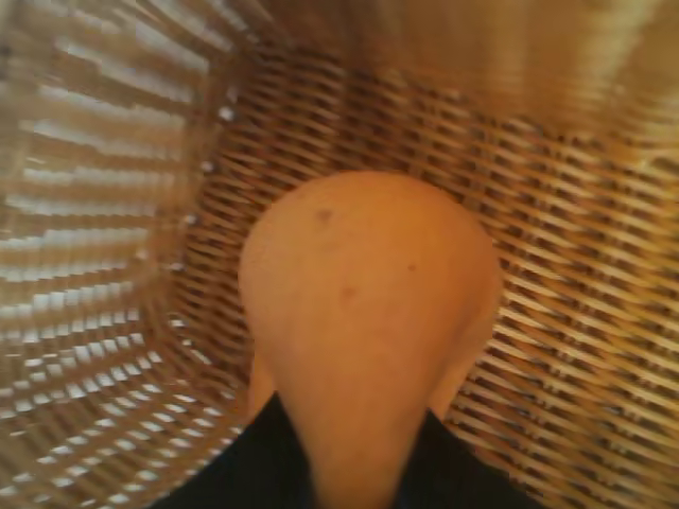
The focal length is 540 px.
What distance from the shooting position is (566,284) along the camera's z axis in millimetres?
165

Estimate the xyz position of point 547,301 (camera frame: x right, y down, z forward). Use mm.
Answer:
(62, 18, 166)

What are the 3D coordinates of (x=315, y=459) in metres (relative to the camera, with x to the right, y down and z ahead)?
(-0.004, 0.030, 0.075)

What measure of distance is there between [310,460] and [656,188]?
0.133 m

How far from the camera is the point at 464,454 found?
79mm

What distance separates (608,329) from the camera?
6.31 inches

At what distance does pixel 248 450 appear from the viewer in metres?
0.077

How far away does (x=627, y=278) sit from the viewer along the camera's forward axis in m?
0.159

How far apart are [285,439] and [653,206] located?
130mm

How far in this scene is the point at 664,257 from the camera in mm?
157

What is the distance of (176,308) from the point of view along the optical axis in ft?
0.669

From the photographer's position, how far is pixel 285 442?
0.261ft

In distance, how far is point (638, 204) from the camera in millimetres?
159

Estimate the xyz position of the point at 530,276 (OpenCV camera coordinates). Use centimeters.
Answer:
(5.8, 1.0, 16.8)

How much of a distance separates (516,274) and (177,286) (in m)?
0.121
